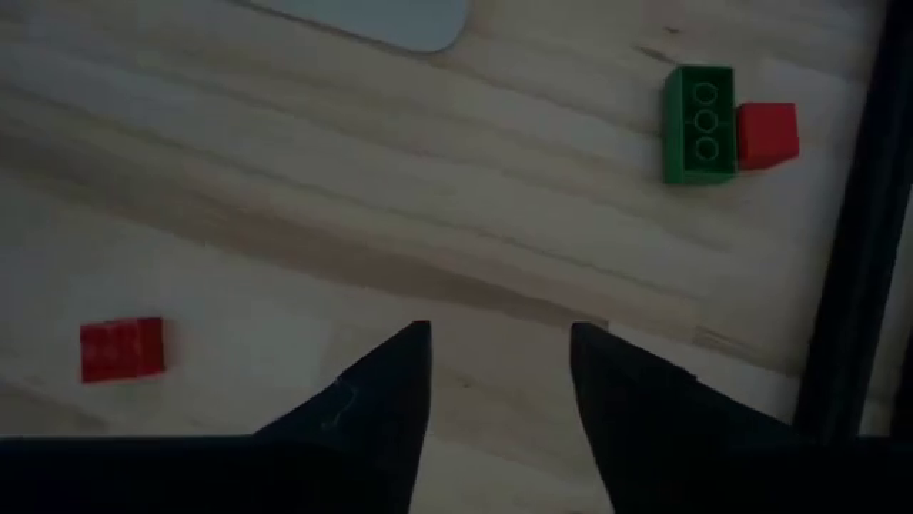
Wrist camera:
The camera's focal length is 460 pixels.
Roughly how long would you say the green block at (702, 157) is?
Around 6.7 cm
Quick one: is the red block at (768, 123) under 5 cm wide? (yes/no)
Yes
